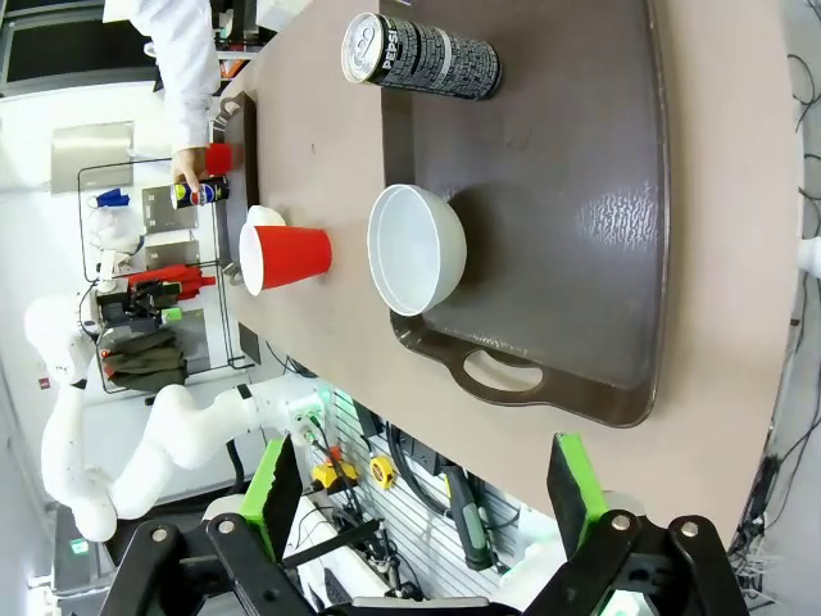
### If something struck the red cup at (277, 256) on its left as seen in the photo, would the red cup move toward the edge or the middle of the frame?
The middle.

### After a quarter turn to the right, which edge would the red cup be closer to, the bottom or top?
Top.

